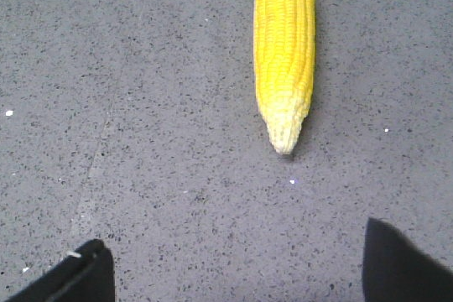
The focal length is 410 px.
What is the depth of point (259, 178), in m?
0.300
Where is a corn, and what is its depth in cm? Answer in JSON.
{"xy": [284, 49], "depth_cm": 30.6}
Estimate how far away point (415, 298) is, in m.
0.088
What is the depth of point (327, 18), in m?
0.389
